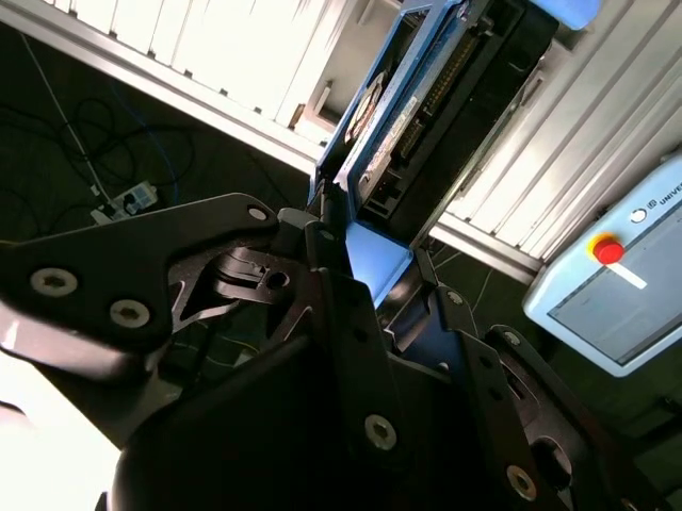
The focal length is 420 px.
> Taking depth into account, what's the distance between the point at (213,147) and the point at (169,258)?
Close to 1.30 metres.
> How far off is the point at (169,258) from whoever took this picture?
0.08 metres, roughly.
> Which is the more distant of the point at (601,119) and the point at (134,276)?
That would be the point at (601,119).
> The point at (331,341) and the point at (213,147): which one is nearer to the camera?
The point at (331,341) is closer.
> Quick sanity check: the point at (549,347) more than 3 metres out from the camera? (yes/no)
No
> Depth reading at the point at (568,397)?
I'd say 0.11 metres.
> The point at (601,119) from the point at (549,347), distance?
Straight line: 1.38 metres.
